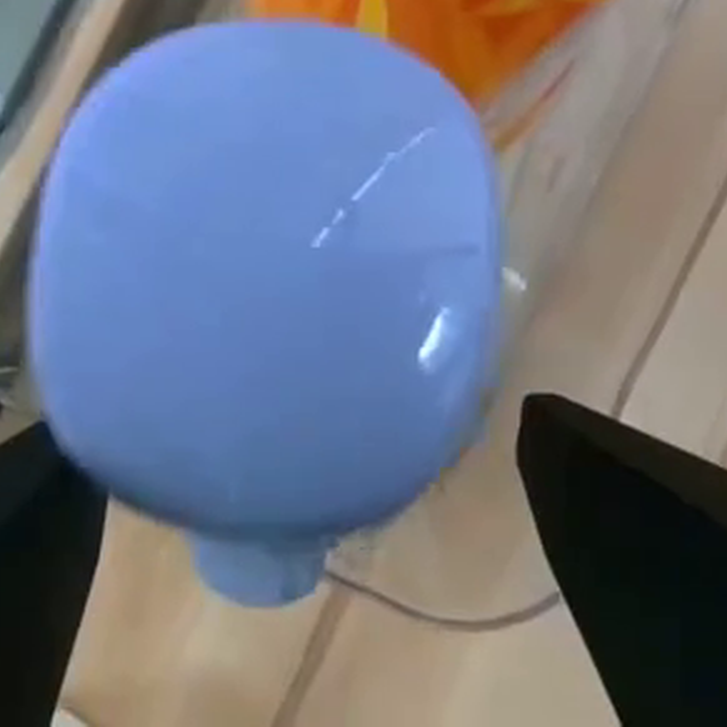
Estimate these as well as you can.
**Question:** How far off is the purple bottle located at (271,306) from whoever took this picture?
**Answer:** 75 mm

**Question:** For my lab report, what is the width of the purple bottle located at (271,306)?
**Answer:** 51 mm

